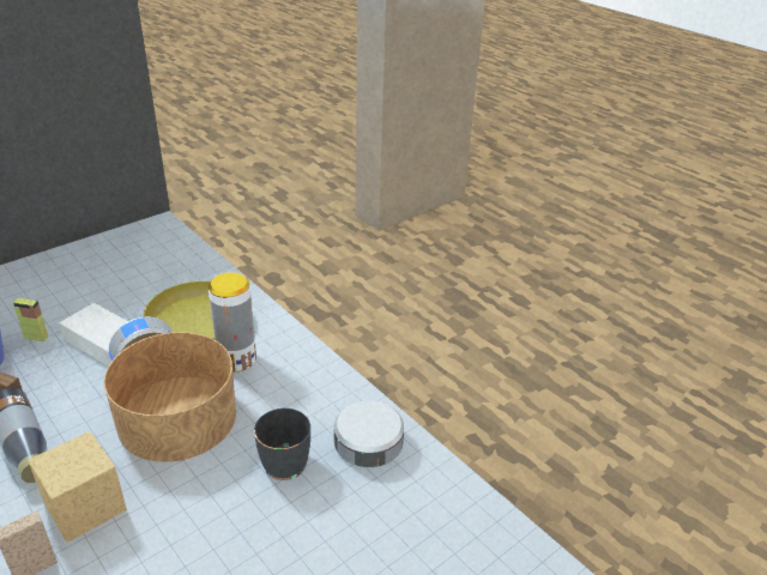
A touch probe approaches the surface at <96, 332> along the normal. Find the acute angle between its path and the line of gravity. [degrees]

Approx. 0°

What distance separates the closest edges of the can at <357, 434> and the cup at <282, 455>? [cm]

Approx. 3.2 centimeters

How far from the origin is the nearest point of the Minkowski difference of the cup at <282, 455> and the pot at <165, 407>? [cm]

Approx. 5.5 centimeters

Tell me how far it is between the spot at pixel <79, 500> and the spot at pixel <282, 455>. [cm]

Approx. 21.3 centimeters

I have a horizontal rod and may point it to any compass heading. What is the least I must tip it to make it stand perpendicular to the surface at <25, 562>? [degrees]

Approx. 0°

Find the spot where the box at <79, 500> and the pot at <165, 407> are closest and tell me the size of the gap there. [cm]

Approx. 3.9 centimeters

